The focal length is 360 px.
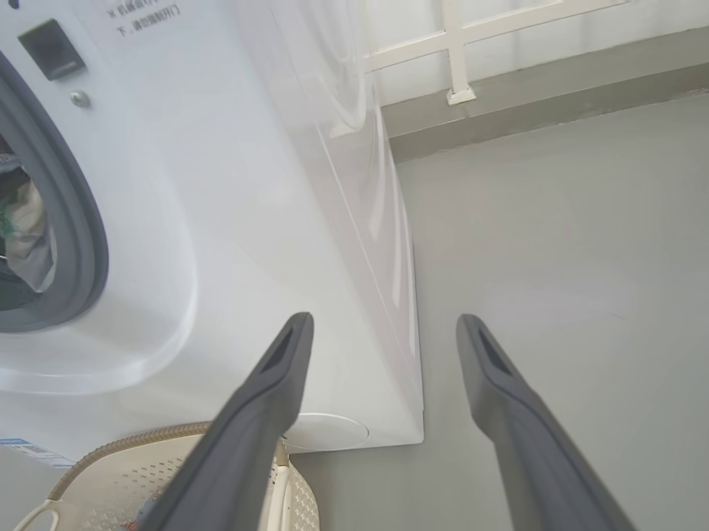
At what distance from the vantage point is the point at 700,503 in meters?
0.291

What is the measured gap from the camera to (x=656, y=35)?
3.104ft

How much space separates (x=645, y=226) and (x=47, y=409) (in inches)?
33.61

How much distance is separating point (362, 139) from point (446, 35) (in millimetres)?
722

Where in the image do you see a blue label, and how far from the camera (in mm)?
[24,446], 486 mm

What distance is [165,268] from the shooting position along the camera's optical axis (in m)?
0.264

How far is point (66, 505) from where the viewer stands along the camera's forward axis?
0.379 meters

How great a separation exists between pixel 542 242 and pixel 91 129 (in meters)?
0.618

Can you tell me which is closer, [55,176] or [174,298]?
[55,176]

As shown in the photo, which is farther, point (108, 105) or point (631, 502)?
point (631, 502)

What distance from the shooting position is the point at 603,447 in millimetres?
354

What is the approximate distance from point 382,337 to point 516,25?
0.956 meters

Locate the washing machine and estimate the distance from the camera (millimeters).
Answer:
(256, 222), 211 millimeters

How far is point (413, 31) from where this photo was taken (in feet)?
3.064

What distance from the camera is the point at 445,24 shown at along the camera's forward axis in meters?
0.902

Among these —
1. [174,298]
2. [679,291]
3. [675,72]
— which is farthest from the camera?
[675,72]

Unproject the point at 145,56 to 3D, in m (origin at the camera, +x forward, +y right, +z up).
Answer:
(0.161, -0.088, 0.087)

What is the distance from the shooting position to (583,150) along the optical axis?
0.782 meters

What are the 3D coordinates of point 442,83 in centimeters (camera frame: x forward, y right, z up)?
(103.6, 24.6, 50.6)
